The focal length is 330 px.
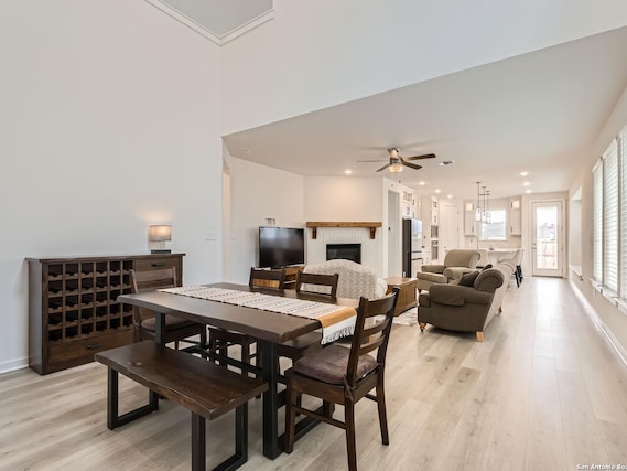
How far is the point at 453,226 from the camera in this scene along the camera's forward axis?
12.1 metres

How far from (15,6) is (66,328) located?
10.1 ft

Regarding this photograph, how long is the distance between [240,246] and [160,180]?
2.28m

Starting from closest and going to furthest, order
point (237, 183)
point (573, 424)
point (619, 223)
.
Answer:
point (573, 424) < point (619, 223) < point (237, 183)

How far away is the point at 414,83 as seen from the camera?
3140 millimetres

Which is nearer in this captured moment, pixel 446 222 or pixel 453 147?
pixel 453 147

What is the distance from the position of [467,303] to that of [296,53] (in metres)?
3.70

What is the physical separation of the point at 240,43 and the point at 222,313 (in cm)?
412

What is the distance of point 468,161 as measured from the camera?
6125 mm

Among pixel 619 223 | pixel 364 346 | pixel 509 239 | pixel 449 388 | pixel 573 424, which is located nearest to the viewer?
pixel 364 346

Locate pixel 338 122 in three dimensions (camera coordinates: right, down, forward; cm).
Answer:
(33, -143, 424)

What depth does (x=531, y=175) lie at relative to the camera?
7.46 m

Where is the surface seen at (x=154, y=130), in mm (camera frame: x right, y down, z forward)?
(-1966, -1302, 4233)

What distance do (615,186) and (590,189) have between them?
2.00 m

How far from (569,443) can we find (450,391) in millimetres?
850

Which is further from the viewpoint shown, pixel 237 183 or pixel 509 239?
pixel 509 239

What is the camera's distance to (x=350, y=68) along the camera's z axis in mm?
3569

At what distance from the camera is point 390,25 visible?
10.8ft

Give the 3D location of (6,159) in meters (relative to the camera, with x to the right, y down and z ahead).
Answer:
(-2.82, -0.70, 3.18)

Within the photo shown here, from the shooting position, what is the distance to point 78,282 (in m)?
3.36

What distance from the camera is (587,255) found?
555 centimetres

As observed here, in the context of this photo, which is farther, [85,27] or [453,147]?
[453,147]

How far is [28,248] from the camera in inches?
131
